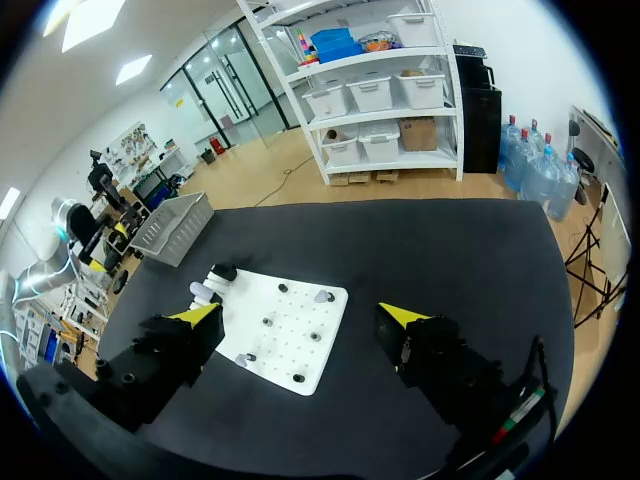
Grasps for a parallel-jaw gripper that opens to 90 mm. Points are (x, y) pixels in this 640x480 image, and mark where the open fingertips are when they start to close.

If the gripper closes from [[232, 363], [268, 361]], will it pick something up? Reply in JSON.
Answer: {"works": true}

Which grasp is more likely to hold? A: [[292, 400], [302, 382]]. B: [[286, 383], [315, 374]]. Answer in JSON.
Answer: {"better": "B", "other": "finger_hits_object"}

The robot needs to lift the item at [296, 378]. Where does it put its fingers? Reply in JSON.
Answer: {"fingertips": [[296, 390], [303, 367]]}

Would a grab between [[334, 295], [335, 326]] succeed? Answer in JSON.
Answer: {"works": false, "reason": "slips"}

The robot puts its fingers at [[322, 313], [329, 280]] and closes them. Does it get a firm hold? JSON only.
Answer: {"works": true}

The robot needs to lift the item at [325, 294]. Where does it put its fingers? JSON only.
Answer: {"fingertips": [[323, 306], [325, 286]]}

